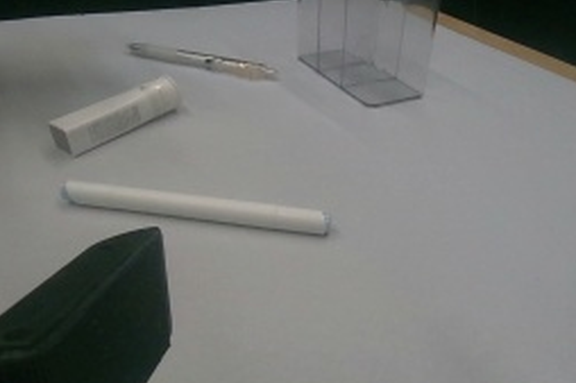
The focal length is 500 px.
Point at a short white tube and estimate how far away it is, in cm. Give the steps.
Location: (239, 211)
Opposite edges: (63, 190), (329, 224)
Apparent size = sqrt((329 - 63)^2 + (224 - 190)^2) = 268 px
True size: about 14.4 cm
Distance = focal length * true size / apparent size = 500 * 14.4 / 268 = 26.9 cm
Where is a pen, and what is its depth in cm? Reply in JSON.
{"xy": [252, 71], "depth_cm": 42.7}
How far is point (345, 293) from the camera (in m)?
0.231
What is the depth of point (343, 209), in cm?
28.4
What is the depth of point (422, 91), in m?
0.416
